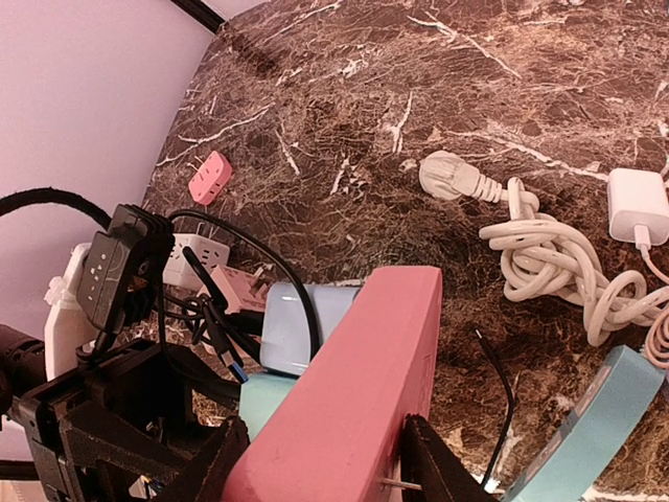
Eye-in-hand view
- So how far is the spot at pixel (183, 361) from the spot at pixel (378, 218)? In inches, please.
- 8in
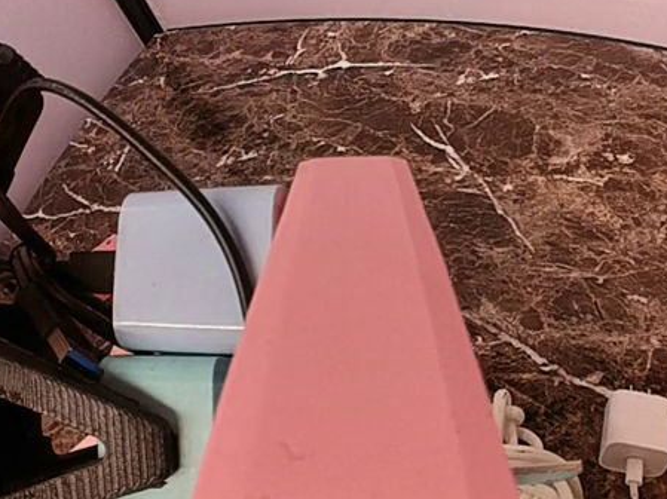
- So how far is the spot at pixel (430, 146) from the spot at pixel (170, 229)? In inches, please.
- 14in
